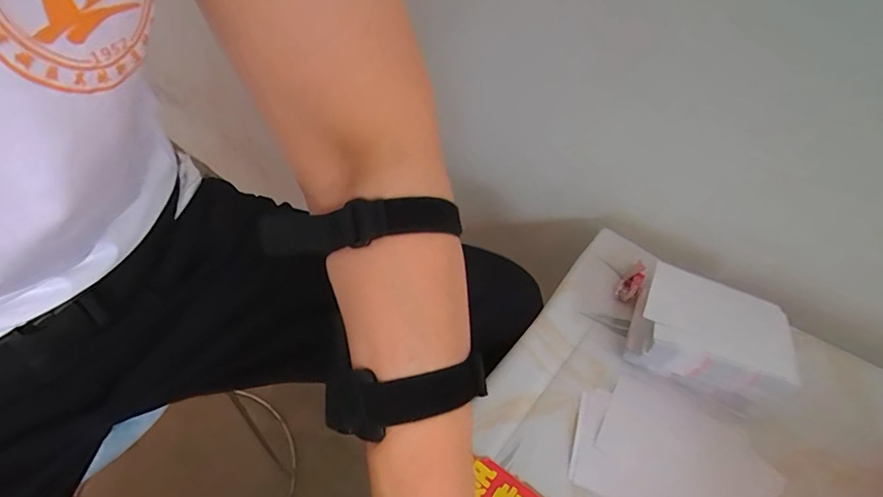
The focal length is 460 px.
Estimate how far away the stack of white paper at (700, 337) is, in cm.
42.0
